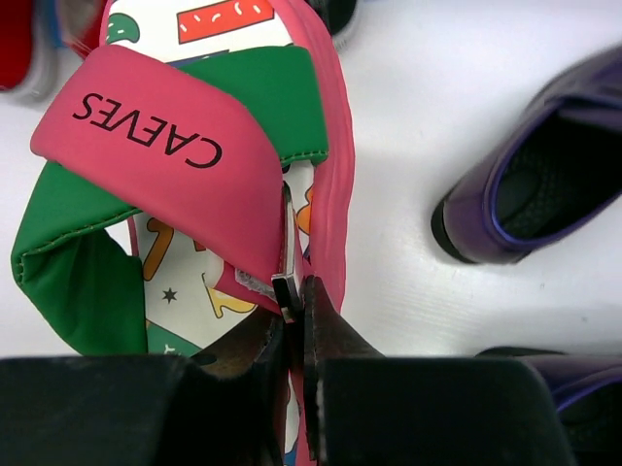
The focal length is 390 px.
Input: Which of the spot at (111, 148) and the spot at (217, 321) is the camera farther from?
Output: It would be the spot at (217, 321).
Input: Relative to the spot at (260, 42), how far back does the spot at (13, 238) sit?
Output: The gap is 251 mm.
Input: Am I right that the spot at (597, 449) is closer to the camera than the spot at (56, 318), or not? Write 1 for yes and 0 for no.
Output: 0
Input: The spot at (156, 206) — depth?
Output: That's 104 mm.
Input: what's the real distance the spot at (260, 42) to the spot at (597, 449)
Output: Around 377 mm, point to point.
